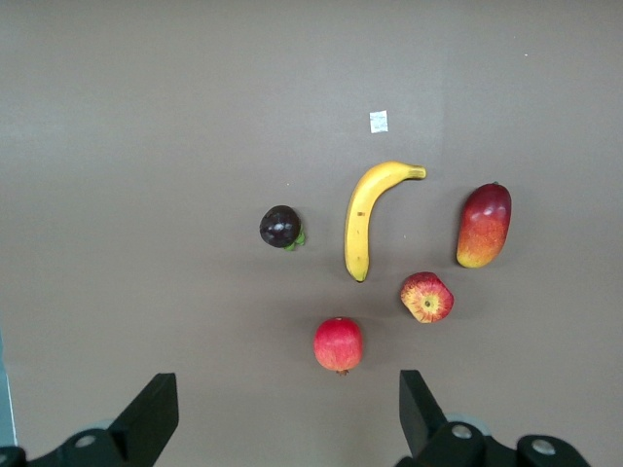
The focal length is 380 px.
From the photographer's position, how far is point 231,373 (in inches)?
25.49

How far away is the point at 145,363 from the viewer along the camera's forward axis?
2.182ft

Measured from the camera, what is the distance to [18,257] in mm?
660

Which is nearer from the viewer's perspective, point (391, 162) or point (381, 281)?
point (391, 162)

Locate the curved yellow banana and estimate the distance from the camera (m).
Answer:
(365, 215), 0.540 m

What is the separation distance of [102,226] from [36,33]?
31.5 centimetres

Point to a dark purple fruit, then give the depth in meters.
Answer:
(280, 225), 0.543 meters

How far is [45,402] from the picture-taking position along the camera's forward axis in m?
0.706

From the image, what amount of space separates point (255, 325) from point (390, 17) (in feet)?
1.672

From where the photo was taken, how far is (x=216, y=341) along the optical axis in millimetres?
641

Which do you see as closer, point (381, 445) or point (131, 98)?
point (131, 98)

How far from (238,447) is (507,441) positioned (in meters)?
0.455

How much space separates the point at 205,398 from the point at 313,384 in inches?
7.73

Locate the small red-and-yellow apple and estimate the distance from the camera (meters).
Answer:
(426,296), 0.526 meters

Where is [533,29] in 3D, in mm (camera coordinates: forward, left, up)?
(505, -297, 282)

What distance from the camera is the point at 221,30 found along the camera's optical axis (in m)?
0.555

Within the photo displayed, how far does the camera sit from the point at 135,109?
0.590 m

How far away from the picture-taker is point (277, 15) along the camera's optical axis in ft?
1.777

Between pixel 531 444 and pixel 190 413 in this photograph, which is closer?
pixel 531 444

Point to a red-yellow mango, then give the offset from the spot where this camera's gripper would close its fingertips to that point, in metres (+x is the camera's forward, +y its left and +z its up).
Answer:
[484, 225], offset (0.337, -0.237, 0.079)

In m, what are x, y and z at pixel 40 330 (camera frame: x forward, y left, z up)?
(0.680, 0.499, -0.169)
